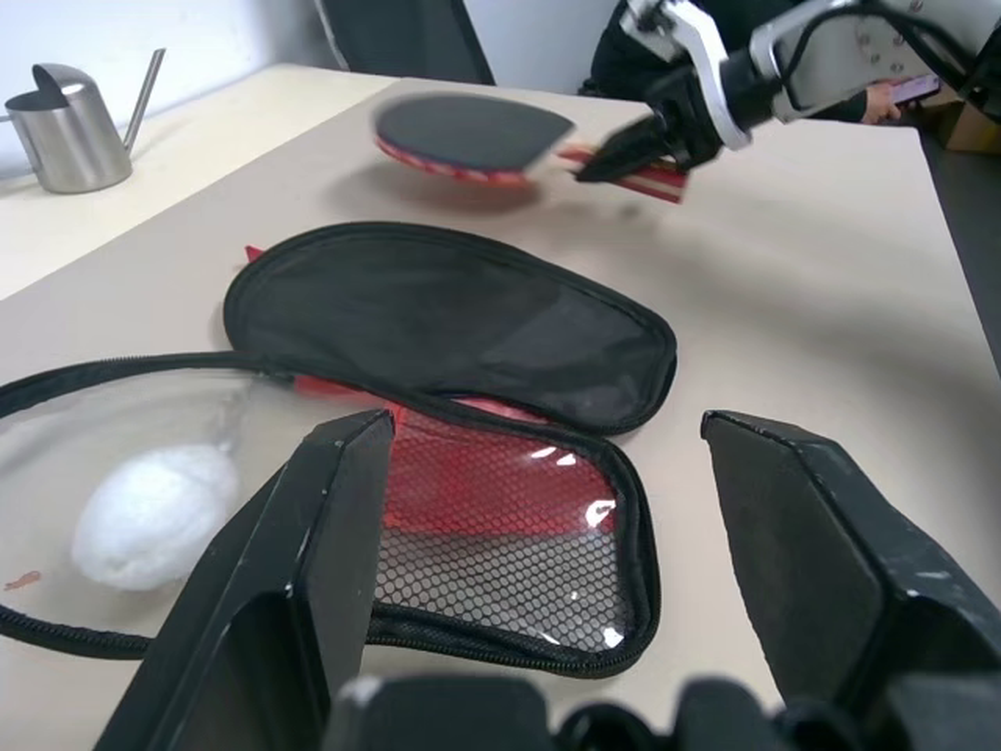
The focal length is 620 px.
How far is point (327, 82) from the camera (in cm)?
78.0
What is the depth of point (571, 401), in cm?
30.0
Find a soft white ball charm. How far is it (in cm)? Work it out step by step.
Pixel: (154, 515)
Edge pixels: (106, 584), (202, 445)
Size in the image = √((202 − 106)² + (584 − 445)²) = 169 px
Actual size ≈ 5.8 cm
Depth = focal length × actual size / size in the image = 620 × 5.8 / 169 = 21.3 cm
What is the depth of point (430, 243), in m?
0.426
